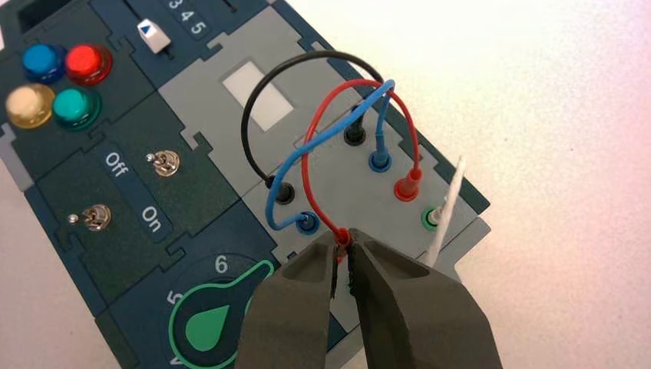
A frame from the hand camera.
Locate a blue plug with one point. <308, 223>
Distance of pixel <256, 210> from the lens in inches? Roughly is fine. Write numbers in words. seven inches
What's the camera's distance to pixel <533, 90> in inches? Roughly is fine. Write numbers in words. eleven inches
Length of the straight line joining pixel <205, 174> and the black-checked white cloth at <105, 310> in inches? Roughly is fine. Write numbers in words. not visible
